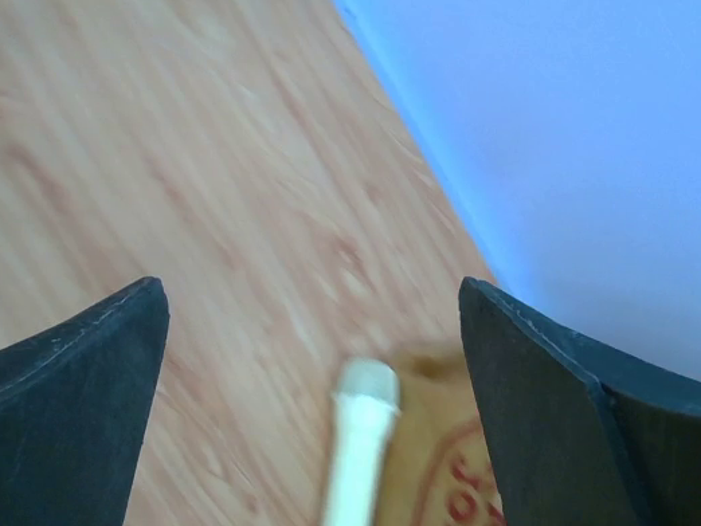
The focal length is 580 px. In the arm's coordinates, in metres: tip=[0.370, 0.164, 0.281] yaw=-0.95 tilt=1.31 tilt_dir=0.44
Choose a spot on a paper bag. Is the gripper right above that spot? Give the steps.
Paper bag: at (437, 505)
Where the gripper would land: (69, 387)
Gap right in the image ≈ 0.225 m
Gap up in the image ≈ -0.069 m
Image right, in the arm's axes = (cos(yaw), sin(yaw)) = (cos(-0.95), sin(-0.95)) = (0.582, -0.813)
Image up, in the arm's axes = (-sin(yaw), cos(yaw)) = (0.813, 0.582)
Move = gap right · image right + gap up · image up = 0.225 · (0.582, -0.813) + (-0.069) · (0.813, 0.582) = (0.075, -0.223) m
New position = tip + move = (0.370, 0.164) + (0.075, -0.223) = (0.445, -0.059) m
Distance to move = √(0.075² + (-0.223)²) = 0.235 m
Lined up (within 0.02 m)? 0.235 ≥ 0.02, so no
